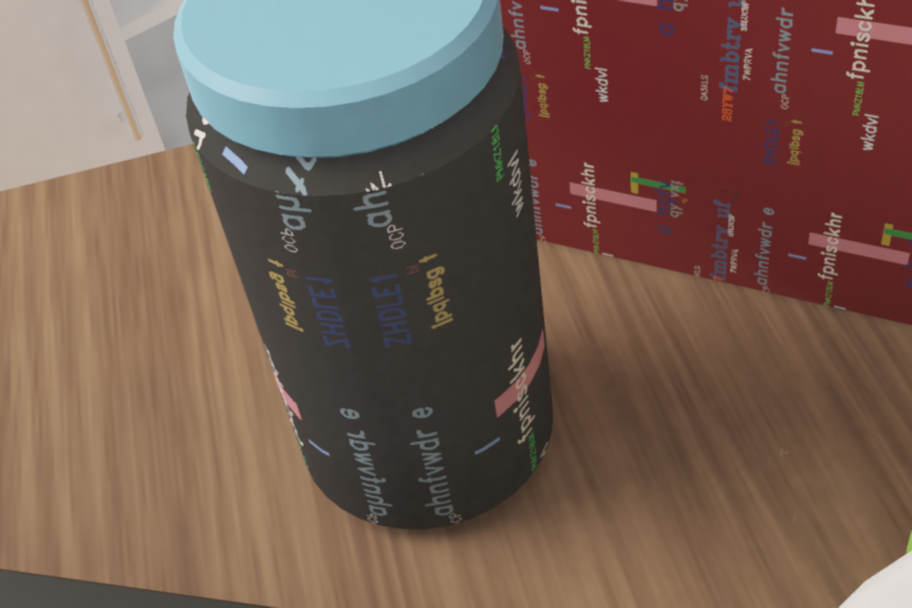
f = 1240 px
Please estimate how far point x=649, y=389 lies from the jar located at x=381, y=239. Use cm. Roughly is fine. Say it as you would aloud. Thirteen centimetres.
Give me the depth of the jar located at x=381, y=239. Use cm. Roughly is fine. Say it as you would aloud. Twenty-three centimetres.
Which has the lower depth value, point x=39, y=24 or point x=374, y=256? Point x=374, y=256.
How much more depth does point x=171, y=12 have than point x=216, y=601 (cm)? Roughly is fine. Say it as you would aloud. Ninety-five centimetres.
